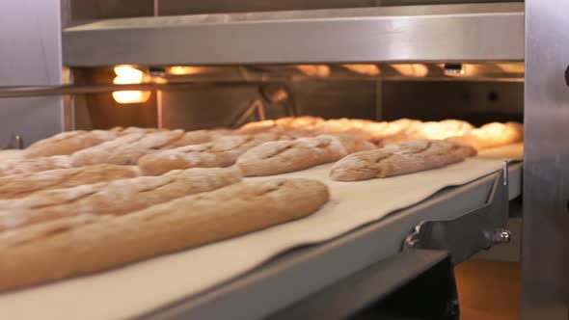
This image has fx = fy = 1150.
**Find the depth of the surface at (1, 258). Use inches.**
About 65.3 in

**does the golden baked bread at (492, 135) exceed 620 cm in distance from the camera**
No

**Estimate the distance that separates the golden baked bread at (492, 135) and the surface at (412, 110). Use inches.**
About 36.4 in

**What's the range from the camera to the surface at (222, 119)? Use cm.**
About 383.8 cm

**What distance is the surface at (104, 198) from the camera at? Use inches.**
About 75.9 in

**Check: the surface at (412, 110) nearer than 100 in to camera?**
No

